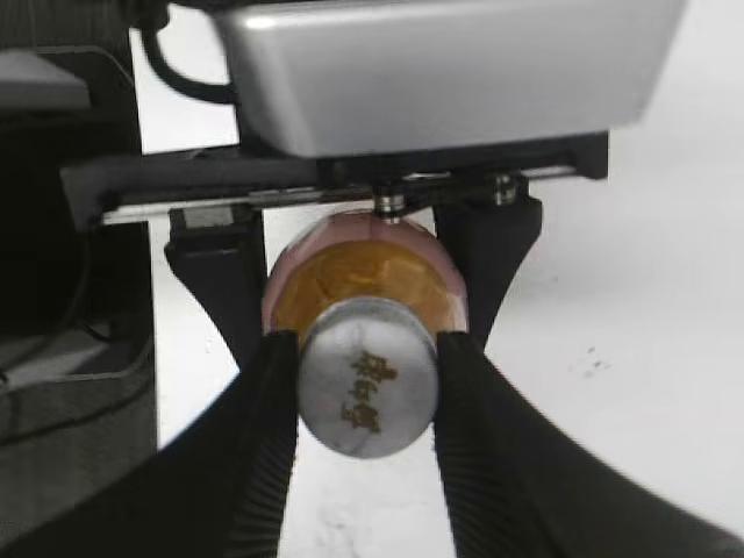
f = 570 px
If the items were listed from top to bottom as they appear in the image, would the cap located at (367,388) come after the bottle located at (365,287)?
(A) no (B) yes
(B) yes

Scanning the photo from top to bottom, do you reach the bottle located at (365,287) before the cap located at (367,388)?
(A) yes (B) no
(A) yes

